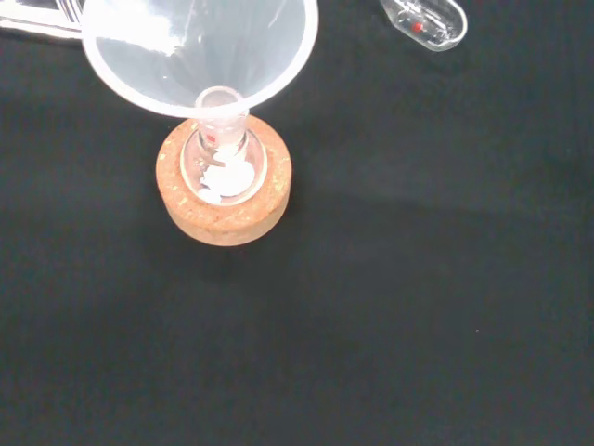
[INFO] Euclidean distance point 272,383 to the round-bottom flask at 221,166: 12.4 cm
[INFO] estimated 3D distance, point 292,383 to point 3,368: 15.7 cm
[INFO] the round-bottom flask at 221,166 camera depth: 31.0 cm
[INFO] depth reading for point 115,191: 35.1 cm
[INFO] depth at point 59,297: 32.5 cm
